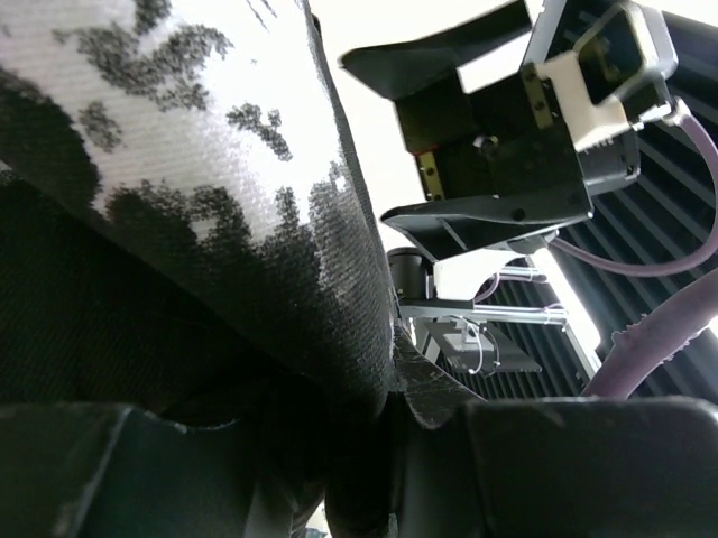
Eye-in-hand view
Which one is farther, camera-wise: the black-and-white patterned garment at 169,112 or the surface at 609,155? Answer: surface at 609,155
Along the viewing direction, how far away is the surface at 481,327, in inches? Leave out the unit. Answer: 54.2
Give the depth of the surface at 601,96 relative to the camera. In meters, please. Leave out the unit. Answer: 0.268
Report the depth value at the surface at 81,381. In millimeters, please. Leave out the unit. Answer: 97
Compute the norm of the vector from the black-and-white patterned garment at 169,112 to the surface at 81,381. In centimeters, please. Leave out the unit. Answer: 6.9
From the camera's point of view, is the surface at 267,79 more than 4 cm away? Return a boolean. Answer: True
